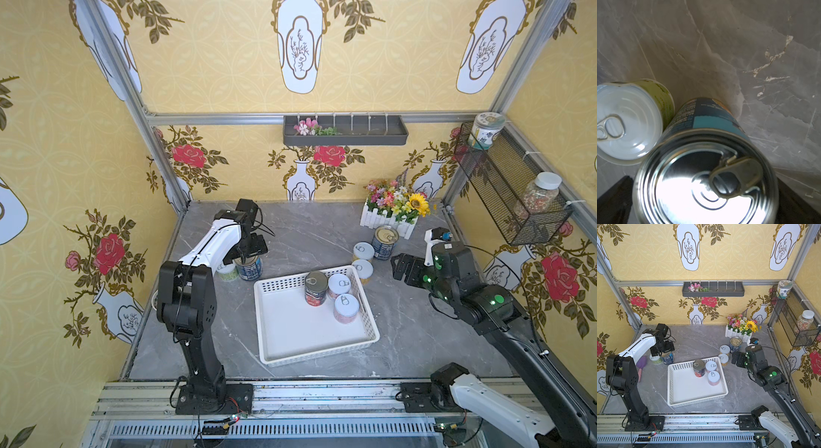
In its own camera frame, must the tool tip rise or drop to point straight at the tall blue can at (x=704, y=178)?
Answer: up
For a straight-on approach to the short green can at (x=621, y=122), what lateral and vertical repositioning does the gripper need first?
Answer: 7.1 centimeters to the left, 1.6 centimeters up
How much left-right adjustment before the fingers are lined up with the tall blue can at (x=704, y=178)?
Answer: 0.4 centimeters to the right
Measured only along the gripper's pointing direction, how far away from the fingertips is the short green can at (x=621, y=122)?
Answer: 4.6 centimeters
